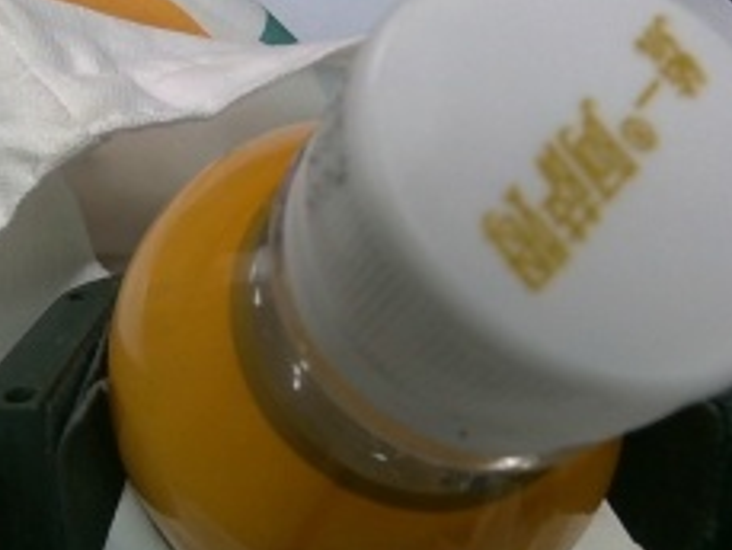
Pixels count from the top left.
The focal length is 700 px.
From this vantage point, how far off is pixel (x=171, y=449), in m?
0.071 metres

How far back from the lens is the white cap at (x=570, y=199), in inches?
1.7 inches

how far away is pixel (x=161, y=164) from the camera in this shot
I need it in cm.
12.7 centimetres

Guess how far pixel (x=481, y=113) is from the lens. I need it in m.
0.043 metres

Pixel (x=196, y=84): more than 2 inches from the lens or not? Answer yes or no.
yes

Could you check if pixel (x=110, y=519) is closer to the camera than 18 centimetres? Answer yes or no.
yes

